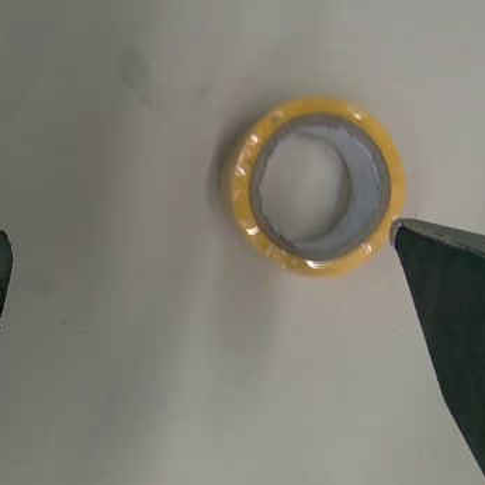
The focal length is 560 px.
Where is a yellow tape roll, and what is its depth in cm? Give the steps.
Position in the image: (333, 114)
Edge pixels: (255, 248), (379, 123)
Size in pixels = sqrt((379 - 255)**2 + (248 - 123)**2) = 176 px
Real size ~ 4.5 cm
Depth = focal length * real size / size in pixels = 560 * 4.5 / 176 = 14.3 cm
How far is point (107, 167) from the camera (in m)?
0.145
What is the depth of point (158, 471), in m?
0.139
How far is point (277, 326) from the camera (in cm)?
14.7
